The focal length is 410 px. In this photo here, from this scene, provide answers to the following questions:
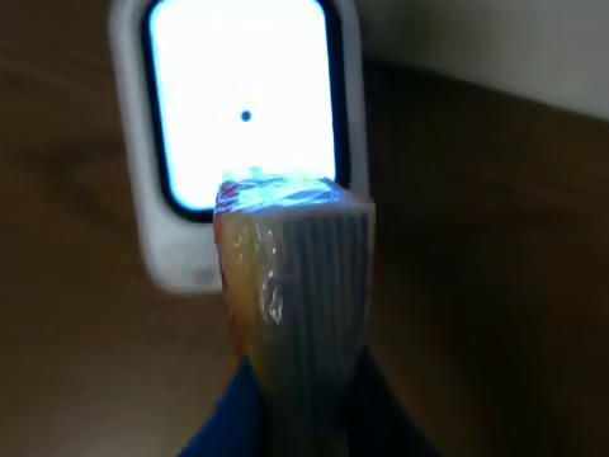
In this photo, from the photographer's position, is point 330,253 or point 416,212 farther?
point 416,212

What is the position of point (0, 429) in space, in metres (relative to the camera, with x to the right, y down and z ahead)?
(-0.142, 0.094, 0.189)

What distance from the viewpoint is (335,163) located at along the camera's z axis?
0.15m

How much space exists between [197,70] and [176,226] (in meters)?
0.06

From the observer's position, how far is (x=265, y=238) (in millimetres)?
69

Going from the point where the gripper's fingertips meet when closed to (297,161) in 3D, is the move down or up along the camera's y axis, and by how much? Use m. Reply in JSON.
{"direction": "up", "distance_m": 0.059}

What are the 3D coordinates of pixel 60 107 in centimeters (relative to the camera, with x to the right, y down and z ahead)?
(-13.2, -6.5, 21.8)

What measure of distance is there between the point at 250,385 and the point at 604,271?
0.25 m

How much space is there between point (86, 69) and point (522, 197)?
25.9cm

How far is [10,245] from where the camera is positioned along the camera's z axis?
203 millimetres

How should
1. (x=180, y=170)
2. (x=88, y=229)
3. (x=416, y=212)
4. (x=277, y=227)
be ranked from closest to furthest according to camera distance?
(x=277, y=227) < (x=180, y=170) < (x=88, y=229) < (x=416, y=212)

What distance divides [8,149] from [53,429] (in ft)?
0.47

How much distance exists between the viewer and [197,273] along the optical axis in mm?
158

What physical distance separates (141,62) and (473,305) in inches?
7.88

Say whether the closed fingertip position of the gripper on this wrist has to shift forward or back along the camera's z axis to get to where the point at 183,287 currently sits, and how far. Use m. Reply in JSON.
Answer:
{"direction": "forward", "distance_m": 0.066}

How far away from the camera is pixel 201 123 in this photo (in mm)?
145

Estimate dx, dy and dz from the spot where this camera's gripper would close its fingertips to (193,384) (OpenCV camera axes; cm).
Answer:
(-5.3, 4.2, 10.8)

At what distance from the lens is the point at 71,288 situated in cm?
20.3

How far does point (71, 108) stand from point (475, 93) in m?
0.23

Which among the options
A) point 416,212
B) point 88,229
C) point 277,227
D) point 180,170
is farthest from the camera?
point 416,212

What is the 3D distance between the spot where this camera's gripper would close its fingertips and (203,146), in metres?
0.09

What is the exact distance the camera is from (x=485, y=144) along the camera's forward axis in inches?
9.70

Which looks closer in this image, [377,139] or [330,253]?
[330,253]

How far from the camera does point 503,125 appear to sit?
0.820 ft

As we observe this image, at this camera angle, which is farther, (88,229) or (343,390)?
(88,229)

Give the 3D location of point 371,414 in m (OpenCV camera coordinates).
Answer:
(0.010, 0.028, 0.062)

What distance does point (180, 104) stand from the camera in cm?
14.3
